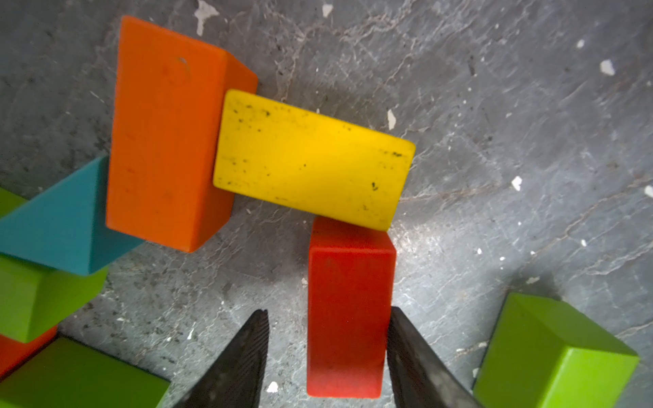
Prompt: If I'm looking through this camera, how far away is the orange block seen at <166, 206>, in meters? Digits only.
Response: 0.071

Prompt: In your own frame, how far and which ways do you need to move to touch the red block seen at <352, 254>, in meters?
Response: right by 0.009, up by 0.038, back by 0.003

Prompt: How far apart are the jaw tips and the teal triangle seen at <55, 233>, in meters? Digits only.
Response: 0.098

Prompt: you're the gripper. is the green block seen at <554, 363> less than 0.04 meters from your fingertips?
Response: no

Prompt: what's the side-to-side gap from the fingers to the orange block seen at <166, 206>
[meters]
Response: left by 0.050

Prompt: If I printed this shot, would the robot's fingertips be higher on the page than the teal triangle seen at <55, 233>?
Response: no

